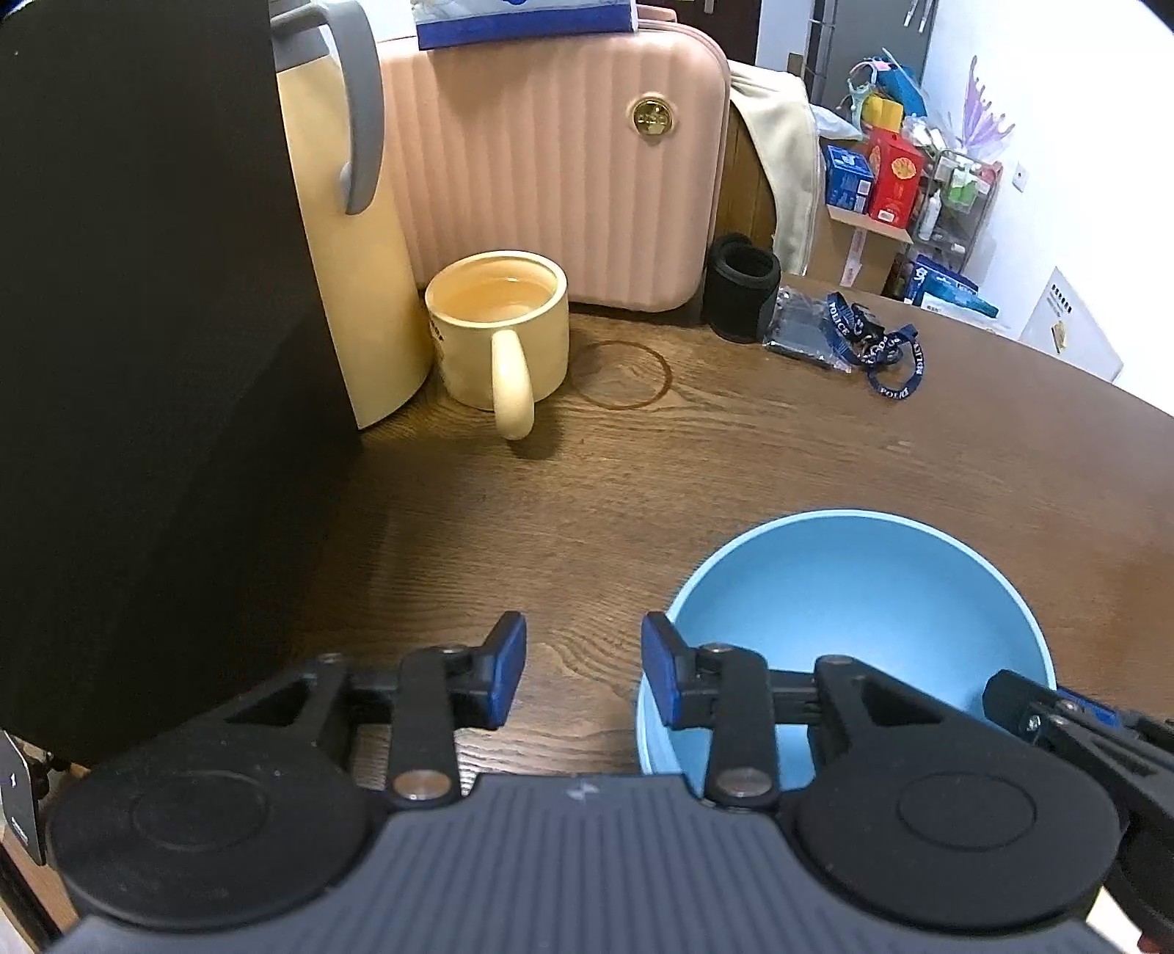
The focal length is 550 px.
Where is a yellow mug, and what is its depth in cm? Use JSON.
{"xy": [499, 338], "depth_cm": 31.8}
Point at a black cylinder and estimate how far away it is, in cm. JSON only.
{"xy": [742, 287], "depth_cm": 38.6}
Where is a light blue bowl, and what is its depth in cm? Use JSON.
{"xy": [858, 609], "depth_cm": 19.8}
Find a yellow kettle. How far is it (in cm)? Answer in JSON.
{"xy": [352, 219], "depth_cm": 26.0}
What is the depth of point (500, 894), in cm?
4.2
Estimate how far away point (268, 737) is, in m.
0.061
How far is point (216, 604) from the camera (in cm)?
20.4
